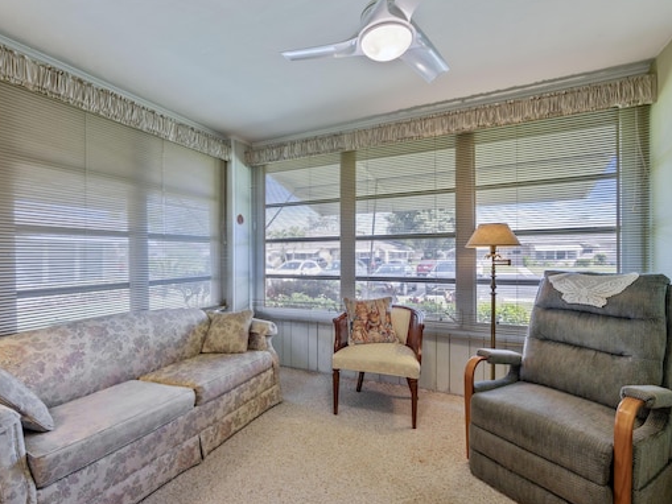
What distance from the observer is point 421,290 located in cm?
325

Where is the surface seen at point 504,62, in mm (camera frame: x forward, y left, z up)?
(2441, -1158, 1297)

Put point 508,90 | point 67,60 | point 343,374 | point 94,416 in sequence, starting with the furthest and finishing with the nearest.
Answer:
point 343,374 → point 508,90 → point 67,60 → point 94,416

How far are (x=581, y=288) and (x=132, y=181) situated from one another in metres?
3.33

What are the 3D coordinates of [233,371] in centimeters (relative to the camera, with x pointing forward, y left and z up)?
(236, 72, -84)

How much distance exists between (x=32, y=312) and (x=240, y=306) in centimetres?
189

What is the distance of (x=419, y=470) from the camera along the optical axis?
6.38 ft

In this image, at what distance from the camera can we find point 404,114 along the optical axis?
324cm

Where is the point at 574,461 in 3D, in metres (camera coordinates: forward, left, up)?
(1.46, -1.02, -0.89)

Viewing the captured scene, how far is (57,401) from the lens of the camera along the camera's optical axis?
183 cm

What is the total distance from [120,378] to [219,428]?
729mm

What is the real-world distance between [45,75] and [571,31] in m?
3.25

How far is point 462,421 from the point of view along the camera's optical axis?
253cm

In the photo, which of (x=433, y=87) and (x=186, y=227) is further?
(x=186, y=227)

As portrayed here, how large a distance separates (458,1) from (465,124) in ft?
4.02

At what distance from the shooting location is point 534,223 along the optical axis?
2866 millimetres

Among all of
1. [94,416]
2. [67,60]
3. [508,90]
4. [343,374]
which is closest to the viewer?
[94,416]

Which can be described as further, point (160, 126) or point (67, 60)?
point (160, 126)

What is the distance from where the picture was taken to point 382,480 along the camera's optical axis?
6.09ft

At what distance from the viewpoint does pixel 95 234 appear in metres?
2.54

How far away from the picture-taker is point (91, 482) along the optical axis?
4.81 feet

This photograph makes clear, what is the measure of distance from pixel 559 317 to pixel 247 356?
2.14 metres

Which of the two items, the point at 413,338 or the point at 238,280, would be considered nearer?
the point at 413,338
